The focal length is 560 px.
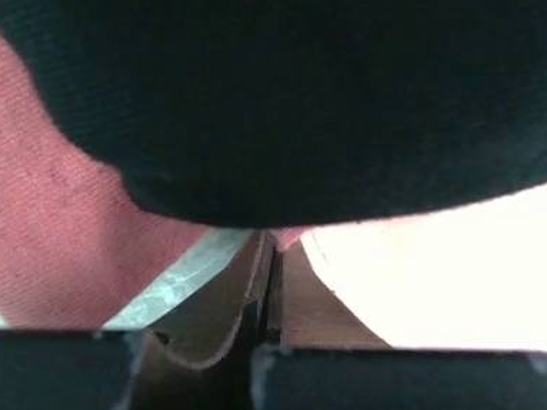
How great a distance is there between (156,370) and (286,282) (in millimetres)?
62

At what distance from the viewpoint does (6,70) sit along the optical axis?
66mm

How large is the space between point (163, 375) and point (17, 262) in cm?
4.2

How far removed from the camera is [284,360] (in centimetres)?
3.4

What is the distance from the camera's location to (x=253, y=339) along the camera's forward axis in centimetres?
8.2

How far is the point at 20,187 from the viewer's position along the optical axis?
0.235 ft

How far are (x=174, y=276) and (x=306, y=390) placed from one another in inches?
4.94

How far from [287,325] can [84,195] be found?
0.111 feet

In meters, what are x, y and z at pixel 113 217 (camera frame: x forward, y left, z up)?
(0.077, 0.022, -0.002)

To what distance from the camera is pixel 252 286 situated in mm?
101

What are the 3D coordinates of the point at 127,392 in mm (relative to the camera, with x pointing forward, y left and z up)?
(36, 9, -11)

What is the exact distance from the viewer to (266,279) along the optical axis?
0.353 feet

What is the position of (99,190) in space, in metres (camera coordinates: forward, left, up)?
(0.076, 0.023, 0.002)

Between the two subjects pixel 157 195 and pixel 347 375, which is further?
pixel 157 195

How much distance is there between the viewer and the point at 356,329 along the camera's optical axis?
0.08 metres

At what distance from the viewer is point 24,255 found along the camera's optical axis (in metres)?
0.07

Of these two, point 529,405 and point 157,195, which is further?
point 157,195

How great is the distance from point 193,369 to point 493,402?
0.02m

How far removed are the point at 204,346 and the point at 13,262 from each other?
27 mm

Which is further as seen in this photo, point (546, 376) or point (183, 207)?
point (183, 207)

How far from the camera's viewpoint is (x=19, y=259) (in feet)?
0.25
